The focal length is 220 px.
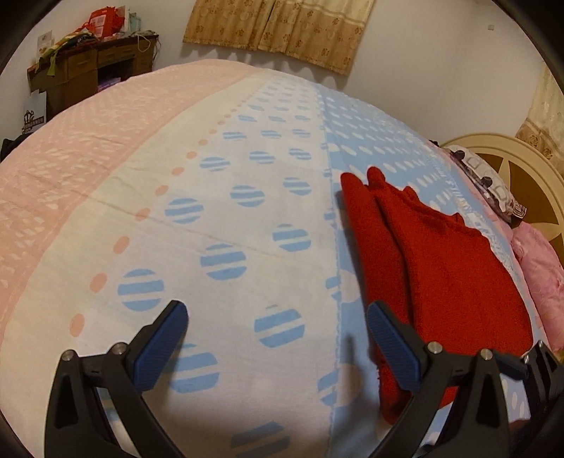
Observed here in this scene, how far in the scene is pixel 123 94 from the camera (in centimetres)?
28.6

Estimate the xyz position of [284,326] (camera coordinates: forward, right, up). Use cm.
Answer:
(12.2, 0.5, -5.1)

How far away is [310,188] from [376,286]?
12.3cm

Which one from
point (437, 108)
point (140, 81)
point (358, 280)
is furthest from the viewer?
point (437, 108)

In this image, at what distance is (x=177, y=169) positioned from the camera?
7.25 inches

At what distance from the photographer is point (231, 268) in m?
0.138

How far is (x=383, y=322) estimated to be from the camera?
0.090 meters

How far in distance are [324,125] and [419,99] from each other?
208.2 centimetres

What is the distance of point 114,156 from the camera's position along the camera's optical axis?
0.170 m

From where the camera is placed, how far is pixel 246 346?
108 millimetres

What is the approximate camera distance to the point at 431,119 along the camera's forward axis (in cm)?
148.4

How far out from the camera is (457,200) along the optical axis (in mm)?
396

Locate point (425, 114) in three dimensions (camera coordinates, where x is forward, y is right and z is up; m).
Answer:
(1.541, 1.553, 1.308)

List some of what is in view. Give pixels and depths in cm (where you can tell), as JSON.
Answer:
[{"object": "folded red garment", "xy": [440, 267], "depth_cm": 19.6}, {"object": "pink blanket", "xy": [543, 275]}, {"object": "wooden desk", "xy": [84, 70]}, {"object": "pillow", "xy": [494, 183]}, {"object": "bed sheet", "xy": [246, 229], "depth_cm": 16.3}, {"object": "cream headboard", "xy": [510, 155]}]

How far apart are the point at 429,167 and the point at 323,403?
64.3cm

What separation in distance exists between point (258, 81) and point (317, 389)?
70.9 centimetres

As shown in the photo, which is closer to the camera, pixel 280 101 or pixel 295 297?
pixel 295 297
